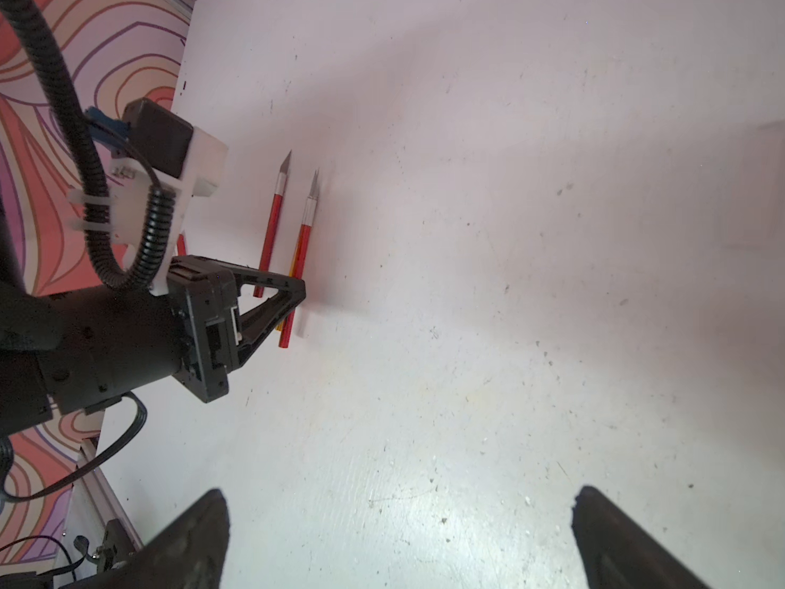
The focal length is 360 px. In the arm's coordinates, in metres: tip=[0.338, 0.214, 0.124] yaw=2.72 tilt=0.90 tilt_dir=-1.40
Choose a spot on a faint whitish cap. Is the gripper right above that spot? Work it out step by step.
Faint whitish cap: pixel (754, 185)
Where the gripper would land: (531, 456)
Gap right in the picture ≈ 0.103 m
Gap up in the picture ≈ 0.108 m
Picture right, in the arm's axes = (cos(yaw), sin(yaw)) = (cos(2.72), sin(2.72)) = (-0.912, 0.409)
Picture up, in the arm's axes = (-sin(yaw), cos(yaw)) = (-0.409, -0.912)
Move = gap right × picture right + gap up × picture up = 0.103 × (-0.912, 0.409) + 0.108 × (-0.409, -0.912) = (-0.138, -0.056) m
Target = tip + move = (0.338, 0.214) + (-0.138, -0.056) = (0.200, 0.158) m
Distance to move = √((-0.138)² + (-0.056)²) = 0.149 m
Lined up (within 0.02 m)? 0.149 ≥ 0.02, so no
